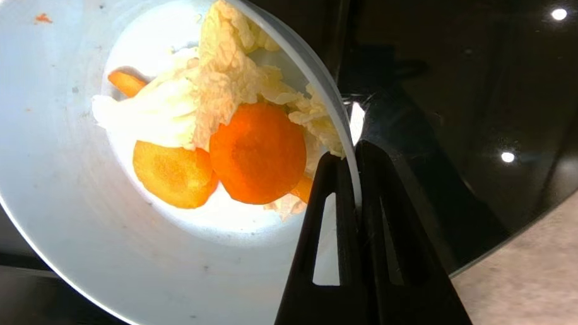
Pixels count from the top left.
Checking: how far is the spot at pixel column 23, row 300 from my camera right now?
=> 32.3 centimeters, roughly.
The spot at pixel column 435, row 45 vs the spot at pixel column 486, row 285: is the first one farther from the camera? (Y/N)
=> N
What's the distance from my viewpoint to the spot at pixel column 507, row 128?
=> It's about 23.6 centimeters away.
Give me the depth of the spot at pixel column 476, row 36.
=> 22.0 centimeters or so.
